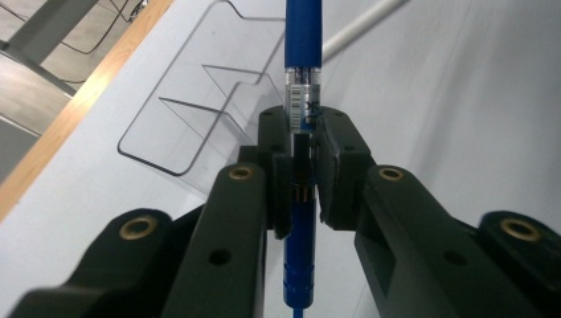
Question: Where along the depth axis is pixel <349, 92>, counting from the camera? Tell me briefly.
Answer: 25.8 centimeters, roughly.

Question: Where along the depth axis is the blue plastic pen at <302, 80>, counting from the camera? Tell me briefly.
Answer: 9.5 centimeters, roughly.

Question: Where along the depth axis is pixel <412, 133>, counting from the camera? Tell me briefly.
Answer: 22.3 centimeters, roughly.

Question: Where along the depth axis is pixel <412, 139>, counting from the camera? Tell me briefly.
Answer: 22.0 centimeters, roughly.

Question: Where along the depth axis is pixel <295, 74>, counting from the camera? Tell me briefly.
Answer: 9.5 centimeters, roughly.

